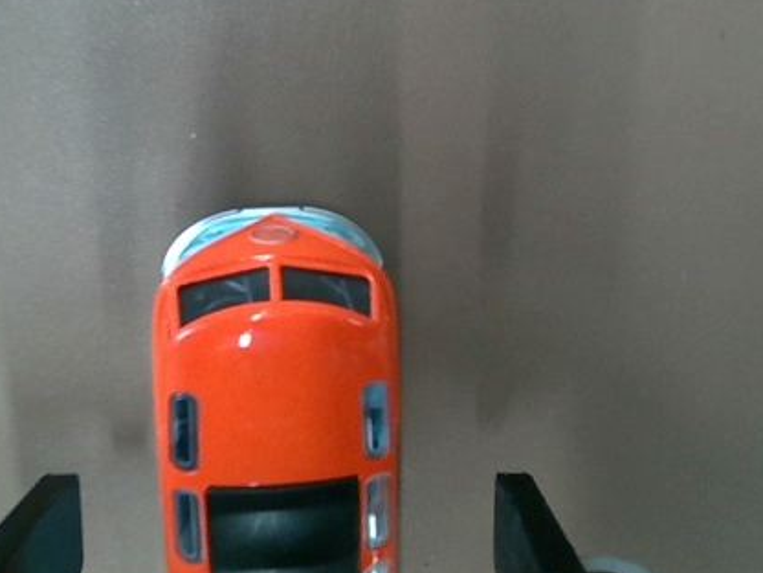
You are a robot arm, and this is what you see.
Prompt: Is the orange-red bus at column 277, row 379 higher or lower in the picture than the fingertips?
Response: higher

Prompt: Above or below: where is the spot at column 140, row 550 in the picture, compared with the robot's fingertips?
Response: below

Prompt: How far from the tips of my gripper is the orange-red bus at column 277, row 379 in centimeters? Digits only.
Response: 5.4

